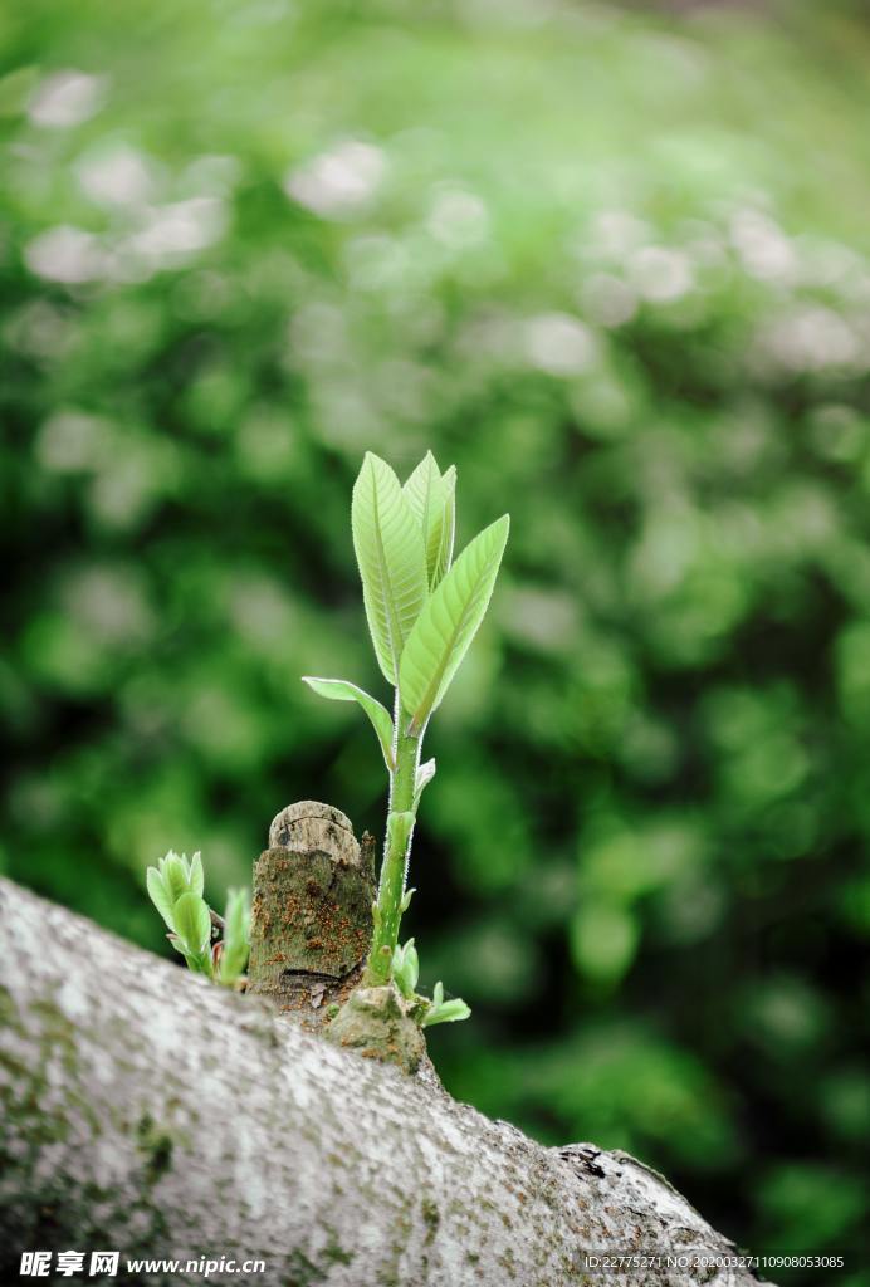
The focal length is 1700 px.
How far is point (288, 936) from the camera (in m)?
0.333
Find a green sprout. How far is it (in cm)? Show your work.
Pixel: (416, 668)
Edges: (412, 1012), (428, 451)
Apparent size = sqrt((428 - 412)^2 + (1012 - 451)^2) = 561 px
Real size: about 10.1 cm
Depth = focal length * real size / apparent size = 1700 * 10.1 / 561 = 30.6 cm
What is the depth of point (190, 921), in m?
0.309
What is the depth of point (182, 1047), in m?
0.257
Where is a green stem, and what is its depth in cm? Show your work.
Pixel: (394, 852)
Edges: (379, 983), (396, 693)
Apparent size = sqrt((396 - 379)^2 + (983 - 693)^2) = 290 px
Real size: about 5.3 cm
Depth = focal length * real size / apparent size = 1700 * 5.3 / 290 = 31.1 cm
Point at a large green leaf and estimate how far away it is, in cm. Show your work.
Pixel: (387, 559)
Edges: (377, 458), (395, 681)
Apparent size = sqrt((395 - 377)^2 + (681 - 458)^2) = 224 px
Real size: about 4.1 cm
Depth = focal length * real size / apparent size = 1700 * 4.1 / 224 = 31.1 cm
